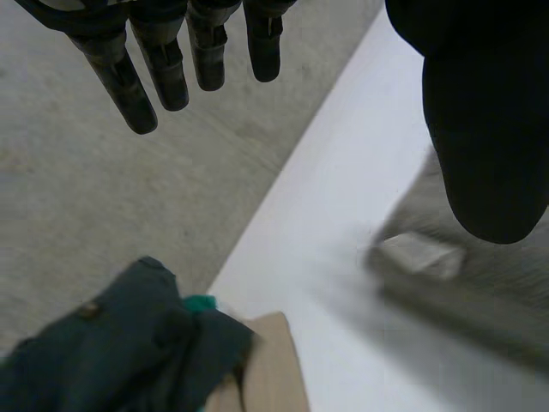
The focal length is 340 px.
### Width of the white label please. Roughly is fine.
3 cm

